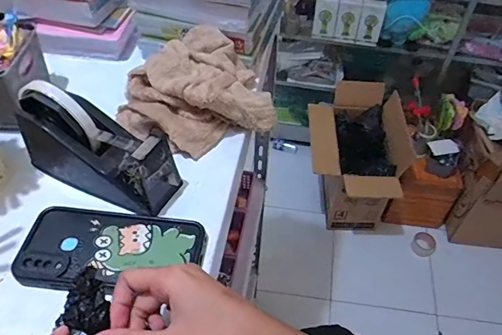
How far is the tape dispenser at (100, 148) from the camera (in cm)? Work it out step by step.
Edges: (17, 110), (182, 190)
True size ≈ 18.3 cm
Apparent size = √((182 − 17)² + (190 − 110)²) = 183 px
Focal length ≈ 420 px
Distance from the camera = focal length × true size / apparent size = 420 × 18.3 / 183 = 42.0 cm
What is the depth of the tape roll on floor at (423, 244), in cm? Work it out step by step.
Edges: (410, 244), (436, 244)
True size ≈ 10.7 cm
Apparent size = 436 − 410 = 26 px
Distance from the camera = focal length × true size / apparent size = 420 × 10.7 / 26 = 172.8 cm
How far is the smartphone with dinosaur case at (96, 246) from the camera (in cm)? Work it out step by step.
Edges: (21, 244), (201, 263)
True size ≈ 16.9 cm
Apparent size = √((201 − 21)² + (263 − 244)²) = 181 px
Distance from the camera = focal length × true size / apparent size = 420 × 16.9 / 181 = 39.2 cm
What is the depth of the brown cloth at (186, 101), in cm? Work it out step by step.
Edges: (119, 124), (231, 41)
True size ≈ 16.9 cm
Apparent size = √((231 − 119)² + (124 − 41)²) = 139 px
Distance from the camera = focal length × true size / apparent size = 420 × 16.9 / 139 = 51.1 cm
